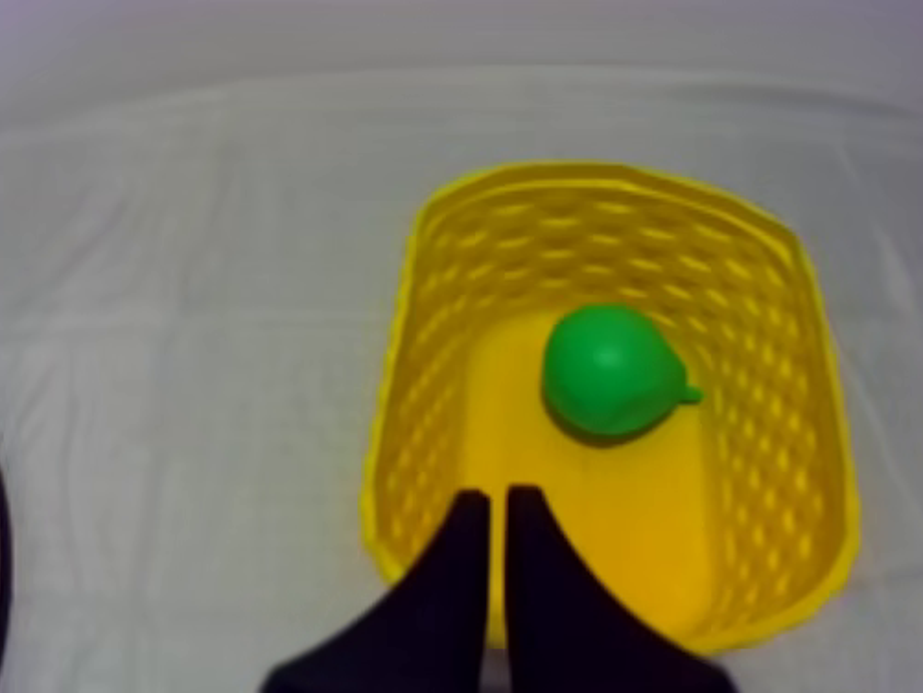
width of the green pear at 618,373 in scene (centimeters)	6.5
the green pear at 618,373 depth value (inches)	12.9
